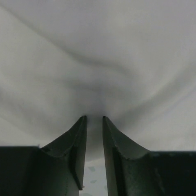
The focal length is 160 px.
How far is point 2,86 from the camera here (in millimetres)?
127

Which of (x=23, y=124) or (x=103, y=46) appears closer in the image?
(x=103, y=46)

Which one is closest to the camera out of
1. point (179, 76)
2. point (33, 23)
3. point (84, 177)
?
point (33, 23)

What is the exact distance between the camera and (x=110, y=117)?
0.151 meters

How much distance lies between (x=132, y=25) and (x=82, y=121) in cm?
8.2

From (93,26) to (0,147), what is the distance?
0.103 m

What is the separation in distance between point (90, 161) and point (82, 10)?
0.474 feet

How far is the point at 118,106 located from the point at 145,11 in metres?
0.078

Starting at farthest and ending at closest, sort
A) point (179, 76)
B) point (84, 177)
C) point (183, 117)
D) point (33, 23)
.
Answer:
point (84, 177) → point (183, 117) → point (179, 76) → point (33, 23)

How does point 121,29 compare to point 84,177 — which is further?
point 84,177

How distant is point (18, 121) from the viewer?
0.468 feet

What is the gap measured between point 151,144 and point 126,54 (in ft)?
0.336

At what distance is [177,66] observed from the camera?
13.5 centimetres

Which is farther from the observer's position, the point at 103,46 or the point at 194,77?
the point at 194,77

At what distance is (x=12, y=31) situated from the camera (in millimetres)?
110

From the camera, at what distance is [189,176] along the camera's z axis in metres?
0.030

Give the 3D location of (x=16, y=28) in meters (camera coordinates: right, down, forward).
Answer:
(-0.057, -0.048, 0.110)

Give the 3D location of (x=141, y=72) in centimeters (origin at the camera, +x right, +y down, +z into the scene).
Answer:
(3.6, -2.1, 13.4)

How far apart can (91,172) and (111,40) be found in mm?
145

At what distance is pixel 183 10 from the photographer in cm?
11.6

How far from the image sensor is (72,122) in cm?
14.9

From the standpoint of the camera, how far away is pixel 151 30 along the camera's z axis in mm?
120

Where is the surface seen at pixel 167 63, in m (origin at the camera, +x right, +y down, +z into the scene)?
(0.058, -0.028, 0.133)
